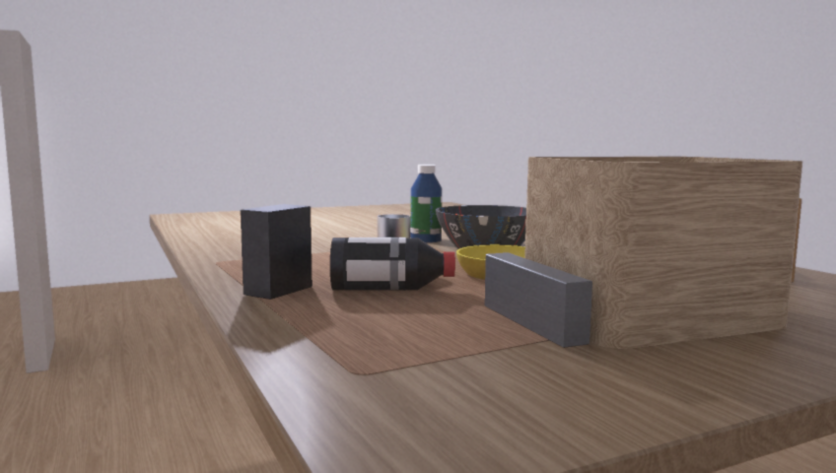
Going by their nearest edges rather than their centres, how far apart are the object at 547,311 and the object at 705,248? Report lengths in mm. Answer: 5 mm.
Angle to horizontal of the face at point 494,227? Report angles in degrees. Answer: 68 deg.
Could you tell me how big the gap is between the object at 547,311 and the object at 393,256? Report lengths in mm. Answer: 65 mm.
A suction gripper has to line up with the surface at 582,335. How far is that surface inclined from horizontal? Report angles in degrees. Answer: 90 deg.
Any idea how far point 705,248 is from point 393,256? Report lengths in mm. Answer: 322 mm.
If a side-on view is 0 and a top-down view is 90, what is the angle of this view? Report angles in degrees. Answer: 9 deg.
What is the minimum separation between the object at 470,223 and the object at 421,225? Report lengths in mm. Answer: 14 mm.
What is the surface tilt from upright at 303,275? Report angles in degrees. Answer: 0 deg.
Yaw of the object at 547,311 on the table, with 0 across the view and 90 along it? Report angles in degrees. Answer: 68 deg.
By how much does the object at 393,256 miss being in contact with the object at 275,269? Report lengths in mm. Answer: 27 mm.
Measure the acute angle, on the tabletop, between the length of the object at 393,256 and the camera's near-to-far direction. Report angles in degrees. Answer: 90 deg.
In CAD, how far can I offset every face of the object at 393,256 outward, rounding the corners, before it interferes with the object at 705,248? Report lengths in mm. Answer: 88 mm.
